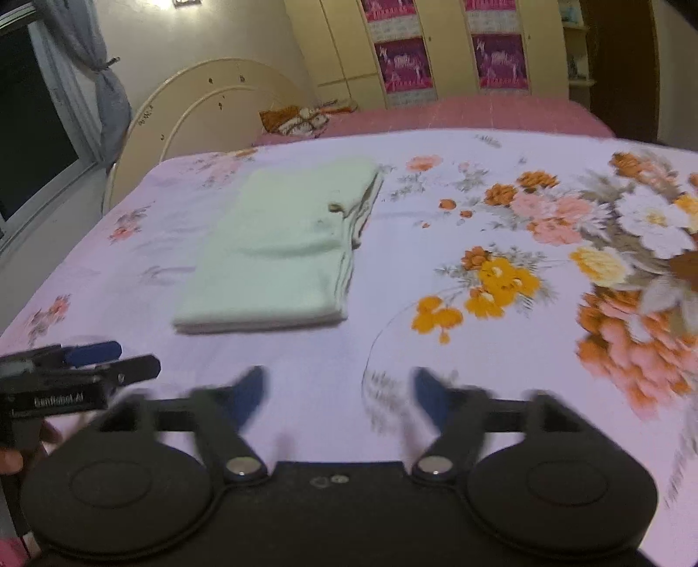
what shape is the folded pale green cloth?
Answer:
roughly rectangular
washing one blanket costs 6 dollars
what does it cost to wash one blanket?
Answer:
it costs 6 dollars to wash one blanket.
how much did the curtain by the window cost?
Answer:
can't tell from the photo
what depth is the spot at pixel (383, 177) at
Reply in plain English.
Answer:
It's 43 centimetres away.
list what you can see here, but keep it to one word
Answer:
bedding
